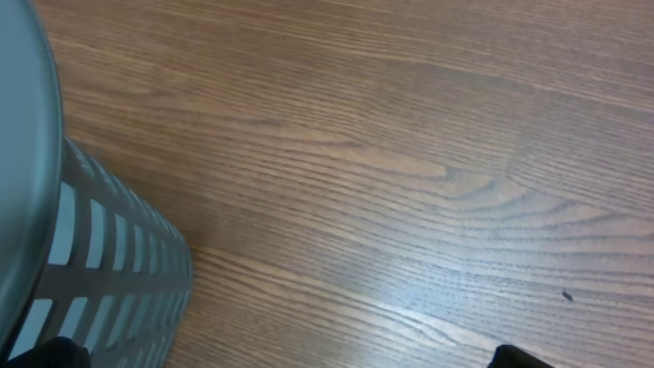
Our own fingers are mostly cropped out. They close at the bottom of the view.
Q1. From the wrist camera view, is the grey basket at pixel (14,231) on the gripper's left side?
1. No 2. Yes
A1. 2

